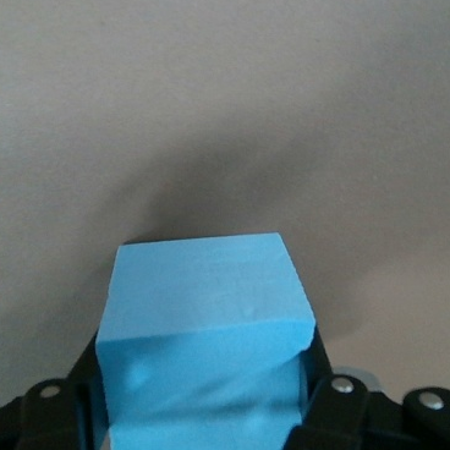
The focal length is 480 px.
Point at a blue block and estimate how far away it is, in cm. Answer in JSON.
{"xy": [208, 323], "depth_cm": 12.8}
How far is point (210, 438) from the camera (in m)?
0.130
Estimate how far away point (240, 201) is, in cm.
17.9
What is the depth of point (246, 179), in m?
0.177
